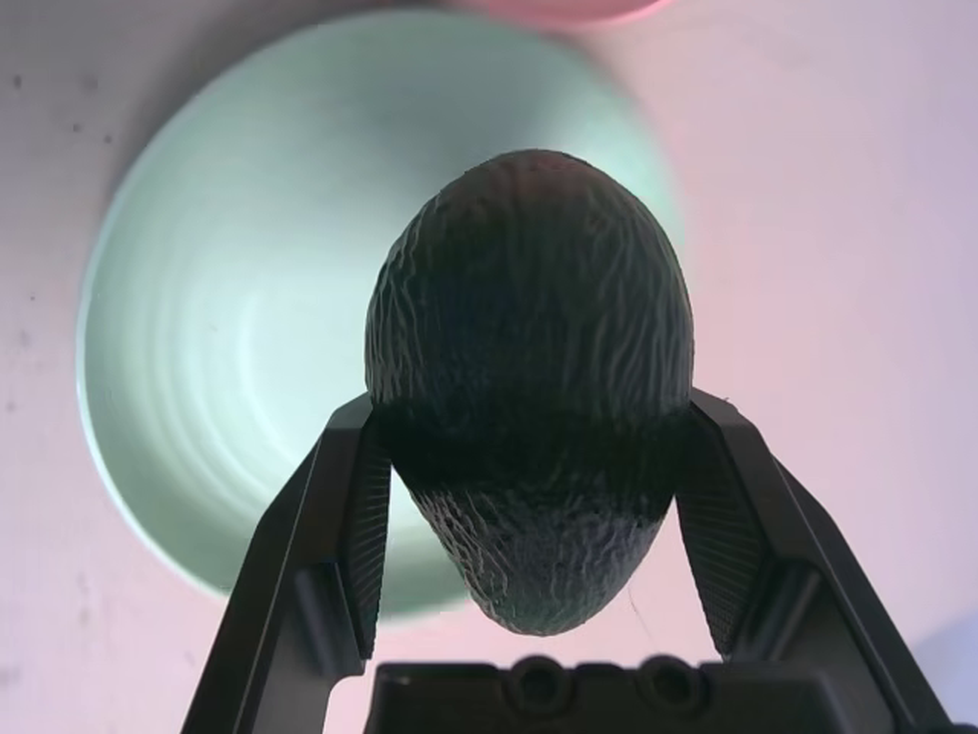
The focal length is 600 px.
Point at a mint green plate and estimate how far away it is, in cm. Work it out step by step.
Position in the image: (231, 350)
Edge pixels: (87, 439), (582, 57)
Size in pixels = √((582 - 87)² + (439 - 57)²) = 625 px
Actual size ≈ 17.3 cm
Depth = focal length × actual size / size in pixels = 600 × 17.3 / 625 = 16.6 cm
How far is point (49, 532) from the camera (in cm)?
16.6
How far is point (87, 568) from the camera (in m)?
0.174
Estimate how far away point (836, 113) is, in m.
0.223
